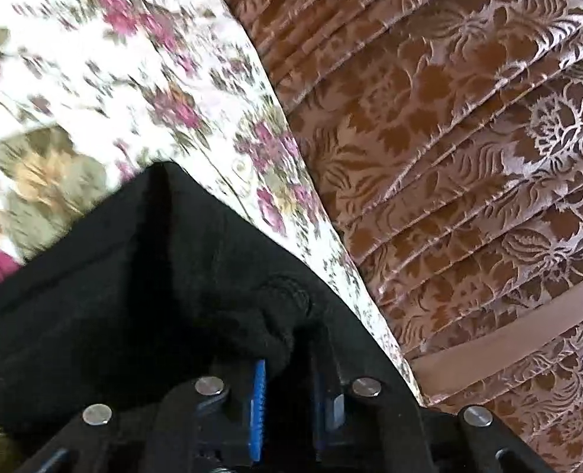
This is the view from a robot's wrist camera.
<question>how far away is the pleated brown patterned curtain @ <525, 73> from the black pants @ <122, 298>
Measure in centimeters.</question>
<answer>59.7 cm</answer>
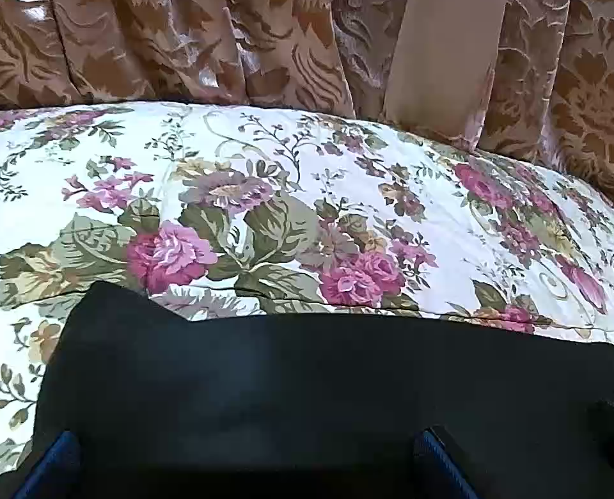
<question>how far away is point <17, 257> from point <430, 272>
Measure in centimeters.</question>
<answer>24.2 cm</answer>
